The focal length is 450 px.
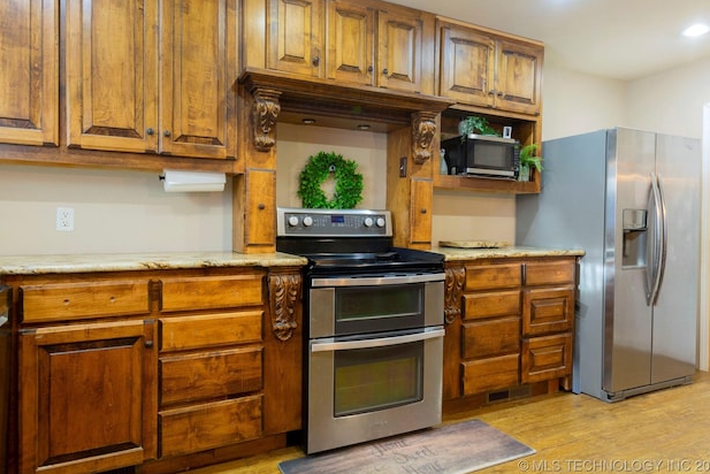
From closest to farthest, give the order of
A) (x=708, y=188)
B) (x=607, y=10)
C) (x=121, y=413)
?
(x=121, y=413), (x=607, y=10), (x=708, y=188)

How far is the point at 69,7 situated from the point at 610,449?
3.33m

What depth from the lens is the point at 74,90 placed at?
2.06m

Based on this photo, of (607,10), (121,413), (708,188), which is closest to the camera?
(121,413)

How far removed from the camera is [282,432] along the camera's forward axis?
2213 mm

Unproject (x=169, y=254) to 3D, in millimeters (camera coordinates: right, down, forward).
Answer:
(-944, 91, 2322)

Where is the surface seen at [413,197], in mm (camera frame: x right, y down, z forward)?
(373, -252, 2873)

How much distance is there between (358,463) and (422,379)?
0.54 meters

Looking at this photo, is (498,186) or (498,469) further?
(498,186)

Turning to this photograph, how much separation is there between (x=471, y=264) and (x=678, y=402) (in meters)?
1.68

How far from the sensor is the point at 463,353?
2.68m

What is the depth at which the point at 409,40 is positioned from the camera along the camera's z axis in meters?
2.80

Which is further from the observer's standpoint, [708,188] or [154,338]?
[708,188]

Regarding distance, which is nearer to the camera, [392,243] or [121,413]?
[121,413]

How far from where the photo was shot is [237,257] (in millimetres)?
2215

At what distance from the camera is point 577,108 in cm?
395

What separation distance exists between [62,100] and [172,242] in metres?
0.86

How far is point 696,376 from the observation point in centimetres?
342

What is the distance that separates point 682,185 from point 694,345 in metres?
1.16

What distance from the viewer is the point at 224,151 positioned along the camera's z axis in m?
2.36

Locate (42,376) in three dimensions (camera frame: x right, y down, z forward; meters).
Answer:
(-1.21, 0.54, 1.77)

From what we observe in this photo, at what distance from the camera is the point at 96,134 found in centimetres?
210

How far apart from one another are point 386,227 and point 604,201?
1425 mm
